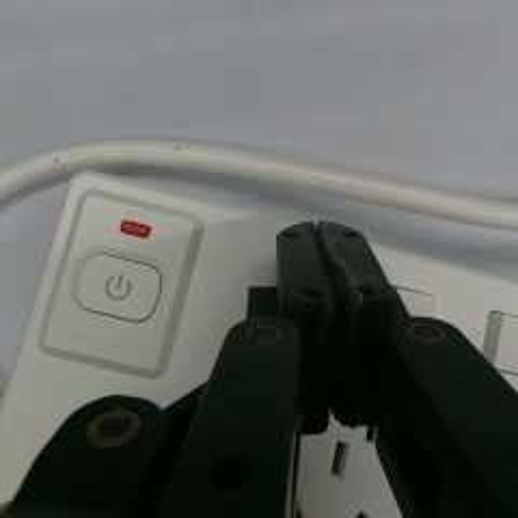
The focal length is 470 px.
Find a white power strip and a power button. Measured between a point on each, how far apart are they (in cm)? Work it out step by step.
White power strip: at (115, 342), depth ≈ 10.4 cm
Power button: at (117, 281), depth ≈ 10.5 cm
Difference across the image ≈ 1.3 cm
Depth difference = 10.5 − 10.4 = 0.1 cm
Total distance = √(difference across the image² + depth difference²) = √(1.3² + 0.1²) = 1.3 cm
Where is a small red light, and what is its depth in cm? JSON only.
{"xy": [137, 229], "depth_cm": 10.7}
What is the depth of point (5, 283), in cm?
12.8
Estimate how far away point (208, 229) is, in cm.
11.0
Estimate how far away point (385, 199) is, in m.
0.124
